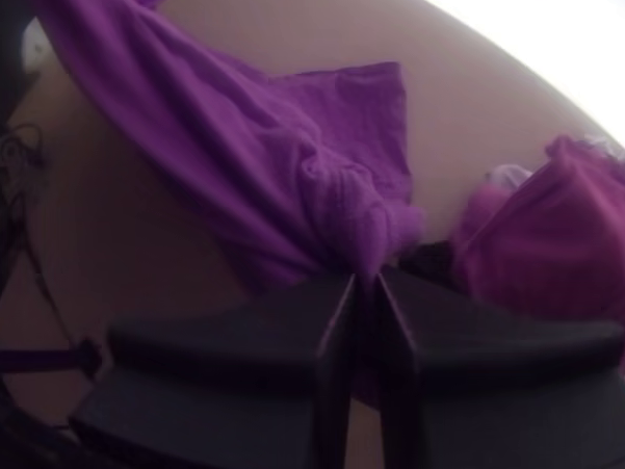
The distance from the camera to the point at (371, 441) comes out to 35.1 centimetres.
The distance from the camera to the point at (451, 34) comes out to 41.4 centimetres.
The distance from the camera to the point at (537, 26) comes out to 39.2 centimetres.
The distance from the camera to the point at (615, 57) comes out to 35.6 centimetres.
